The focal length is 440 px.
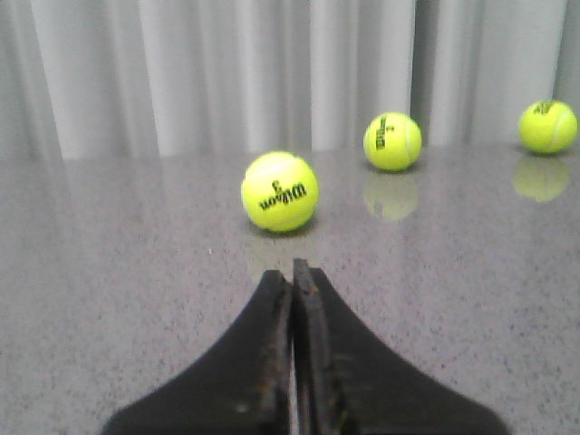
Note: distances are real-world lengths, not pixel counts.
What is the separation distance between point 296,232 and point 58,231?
230 mm

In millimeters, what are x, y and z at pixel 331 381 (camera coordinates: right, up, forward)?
(6, -29, 70)

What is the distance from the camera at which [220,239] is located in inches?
15.43

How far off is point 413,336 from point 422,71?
499mm

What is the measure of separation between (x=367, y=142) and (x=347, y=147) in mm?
143

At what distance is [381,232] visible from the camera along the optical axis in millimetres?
390

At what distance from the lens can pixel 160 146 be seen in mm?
672

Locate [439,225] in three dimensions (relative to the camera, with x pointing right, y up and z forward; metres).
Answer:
(0.134, -0.025, 0.400)

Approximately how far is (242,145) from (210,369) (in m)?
0.621

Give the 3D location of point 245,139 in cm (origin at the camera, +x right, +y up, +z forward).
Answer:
(-7.0, 8.9, 67.5)

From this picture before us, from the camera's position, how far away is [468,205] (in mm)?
440

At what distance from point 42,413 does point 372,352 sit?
207 mm

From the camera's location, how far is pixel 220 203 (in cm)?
48.0

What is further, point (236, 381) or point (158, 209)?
point (158, 209)

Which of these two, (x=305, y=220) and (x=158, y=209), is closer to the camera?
(x=305, y=220)

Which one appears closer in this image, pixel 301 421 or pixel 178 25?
pixel 301 421

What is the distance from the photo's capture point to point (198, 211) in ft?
1.510

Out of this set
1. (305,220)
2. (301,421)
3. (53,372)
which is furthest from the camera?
(305,220)

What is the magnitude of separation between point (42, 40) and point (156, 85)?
0.517ft

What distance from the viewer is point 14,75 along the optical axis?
64.1 cm

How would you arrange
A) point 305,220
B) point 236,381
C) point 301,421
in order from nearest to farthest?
point 236,381 → point 301,421 → point 305,220

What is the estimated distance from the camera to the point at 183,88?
65.0 centimetres

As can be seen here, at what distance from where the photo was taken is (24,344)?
266 mm
